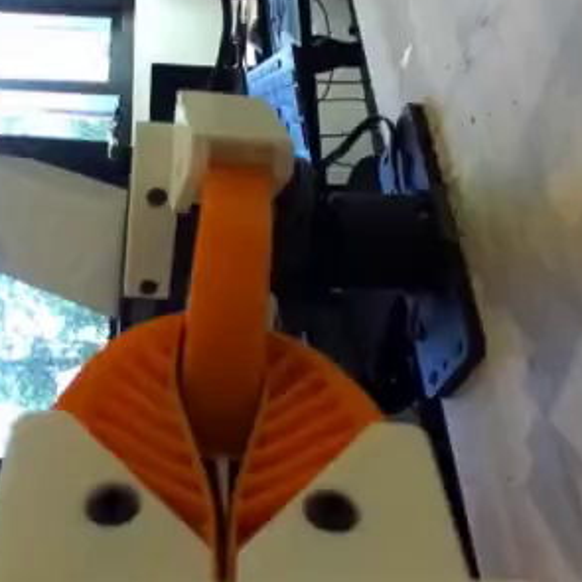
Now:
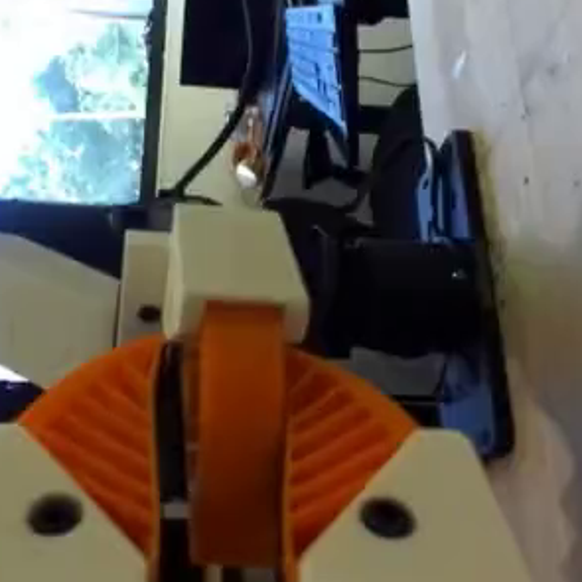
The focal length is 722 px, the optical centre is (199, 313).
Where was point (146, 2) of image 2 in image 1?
[113, 100]
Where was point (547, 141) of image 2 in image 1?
[486, 79]
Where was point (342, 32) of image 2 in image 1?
[298, 74]
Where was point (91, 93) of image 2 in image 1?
hidden
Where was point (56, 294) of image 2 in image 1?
[67, 197]
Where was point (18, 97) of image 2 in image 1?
out of view
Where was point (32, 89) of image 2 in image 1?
hidden
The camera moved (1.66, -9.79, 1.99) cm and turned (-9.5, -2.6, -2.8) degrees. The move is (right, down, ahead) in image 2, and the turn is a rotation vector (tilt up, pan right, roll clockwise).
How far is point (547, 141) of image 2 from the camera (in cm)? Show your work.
Match in image 1: (486, 79)
Lens distortion: small
Corrected for the turn = (486, 79) rotated by (9.5, 2.6, 2.8) degrees = (562, -52)
Shift in y = -52 - 141 = -193 px
Pixels from centre = -52 - 313 = -365 px
Depth = (focal length * move down - pixels from centre * move ahead) / shift = (722 * (-9.79) - (-365) * 1.99) / (-193) = (-7068.38 - (-726.35)) / (-193) = -6342.03 / (-193) = 32.9 cm
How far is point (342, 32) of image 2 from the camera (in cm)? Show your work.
Match in image 1: (298, 74)
Lens distortion: small
Corrected for the turn = (298, 74) rotated by (9.5, 2.6, 2.8) degrees = (356, -64)
Shift in y = -64 - 32 = -96 px
Pixels from centre = -64 - 313 = -377 px
Depth = (focal length * move down - pixels from centre * move ahead) / shift = (722 * (-9.79) - (-377) * 1.99) / (-96) = (-7068.38 - (-750.23)) / (-96) = -6318.15 / (-96) = 65.8 cm
